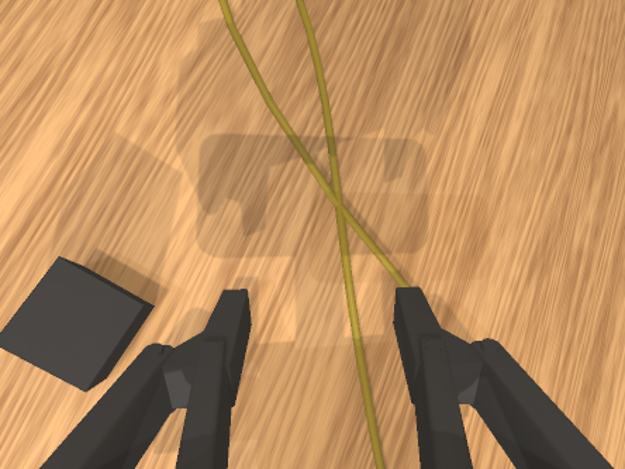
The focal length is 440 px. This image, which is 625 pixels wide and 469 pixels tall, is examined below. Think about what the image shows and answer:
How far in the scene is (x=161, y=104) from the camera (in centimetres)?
18.2

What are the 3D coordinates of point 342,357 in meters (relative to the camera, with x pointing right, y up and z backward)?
(0.013, -0.051, -0.181)

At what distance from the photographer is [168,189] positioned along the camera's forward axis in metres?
0.176

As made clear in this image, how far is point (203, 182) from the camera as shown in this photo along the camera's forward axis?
18.0 centimetres

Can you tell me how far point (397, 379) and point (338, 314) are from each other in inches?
1.46

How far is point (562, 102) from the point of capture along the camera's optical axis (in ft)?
0.763

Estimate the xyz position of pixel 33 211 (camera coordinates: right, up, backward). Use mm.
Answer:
(-102, 8, -164)

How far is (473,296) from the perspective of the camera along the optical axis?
200 mm

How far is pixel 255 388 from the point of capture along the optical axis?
171 millimetres

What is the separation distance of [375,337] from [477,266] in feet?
0.198

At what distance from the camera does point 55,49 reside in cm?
17.6

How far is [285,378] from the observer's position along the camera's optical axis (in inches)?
6.87

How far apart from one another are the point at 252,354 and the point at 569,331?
0.495 feet
